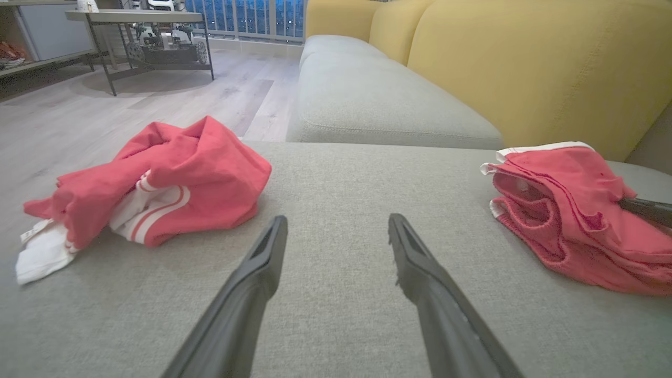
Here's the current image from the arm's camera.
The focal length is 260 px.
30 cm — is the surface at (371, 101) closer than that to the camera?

No

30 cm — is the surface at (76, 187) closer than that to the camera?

Yes

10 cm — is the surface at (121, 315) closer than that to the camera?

No

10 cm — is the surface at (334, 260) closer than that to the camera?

No

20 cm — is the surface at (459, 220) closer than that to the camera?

No

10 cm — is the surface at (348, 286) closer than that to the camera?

No

